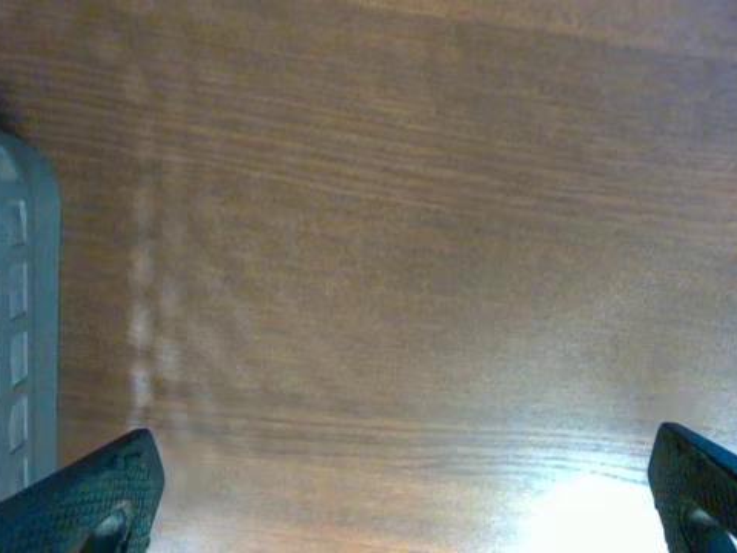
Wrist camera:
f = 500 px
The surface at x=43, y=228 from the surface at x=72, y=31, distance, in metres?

0.110

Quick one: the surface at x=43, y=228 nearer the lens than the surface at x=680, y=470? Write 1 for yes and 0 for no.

0

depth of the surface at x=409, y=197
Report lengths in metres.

0.291

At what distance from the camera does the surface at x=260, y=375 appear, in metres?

0.318

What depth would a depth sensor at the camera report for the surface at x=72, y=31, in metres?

0.288

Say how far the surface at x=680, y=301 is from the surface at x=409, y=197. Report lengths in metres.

0.179

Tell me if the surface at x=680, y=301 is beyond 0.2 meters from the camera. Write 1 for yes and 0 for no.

1

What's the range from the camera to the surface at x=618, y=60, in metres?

0.268

